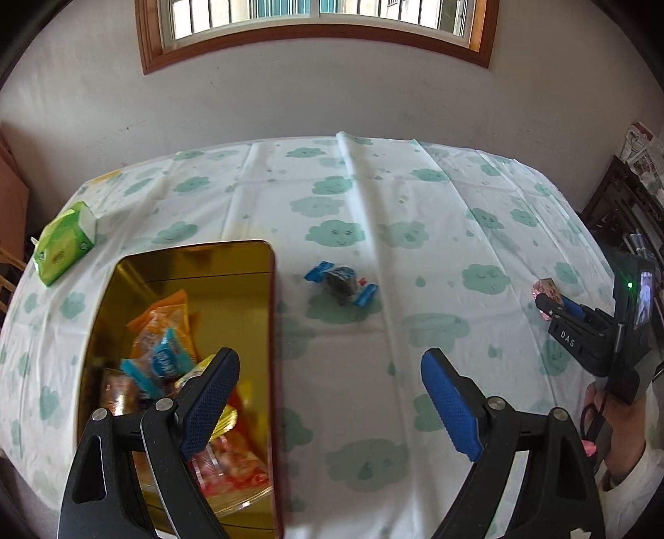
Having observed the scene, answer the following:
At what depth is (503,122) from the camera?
91.2 cm

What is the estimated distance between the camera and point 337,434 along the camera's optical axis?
171mm

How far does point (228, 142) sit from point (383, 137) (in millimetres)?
728

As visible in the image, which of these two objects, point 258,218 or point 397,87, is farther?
point 397,87

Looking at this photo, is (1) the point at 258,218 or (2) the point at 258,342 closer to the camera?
(2) the point at 258,342

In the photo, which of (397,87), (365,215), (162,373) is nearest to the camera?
(162,373)

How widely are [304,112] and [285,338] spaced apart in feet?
3.510

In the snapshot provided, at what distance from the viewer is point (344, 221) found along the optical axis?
1.001 feet

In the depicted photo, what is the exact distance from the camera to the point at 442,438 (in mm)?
166

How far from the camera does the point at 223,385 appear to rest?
0.090 meters

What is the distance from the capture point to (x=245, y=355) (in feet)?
0.678

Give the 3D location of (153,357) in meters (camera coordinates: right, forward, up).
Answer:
(-0.133, 0.153, -0.057)

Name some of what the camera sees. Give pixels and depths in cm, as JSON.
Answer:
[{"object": "bench", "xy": [414, 215], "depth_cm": 31.8}]

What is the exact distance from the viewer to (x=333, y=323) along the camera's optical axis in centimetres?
22.7

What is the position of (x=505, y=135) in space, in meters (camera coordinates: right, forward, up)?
(0.944, 0.969, 0.792)

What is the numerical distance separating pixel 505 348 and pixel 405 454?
5.76 inches

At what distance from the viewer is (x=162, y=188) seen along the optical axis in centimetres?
35.5

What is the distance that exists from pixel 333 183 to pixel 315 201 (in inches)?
2.03
